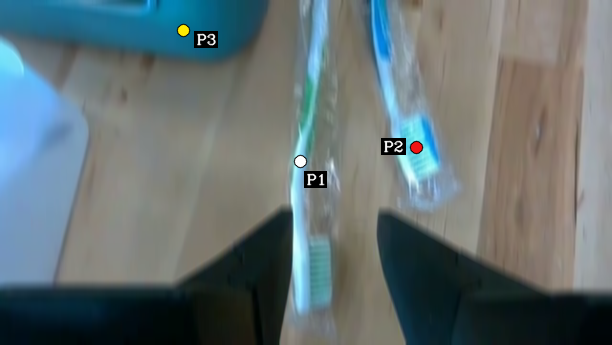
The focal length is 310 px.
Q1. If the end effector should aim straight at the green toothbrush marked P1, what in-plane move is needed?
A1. 14 millimetres to the left and 11 millimetres up

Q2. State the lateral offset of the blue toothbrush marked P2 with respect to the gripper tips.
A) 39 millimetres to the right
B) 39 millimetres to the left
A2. A)

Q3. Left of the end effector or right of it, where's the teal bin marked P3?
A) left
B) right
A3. A)

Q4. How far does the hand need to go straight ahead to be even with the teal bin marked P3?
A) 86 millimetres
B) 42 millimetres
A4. B)

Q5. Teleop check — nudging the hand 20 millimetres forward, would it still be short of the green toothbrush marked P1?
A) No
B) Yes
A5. B)

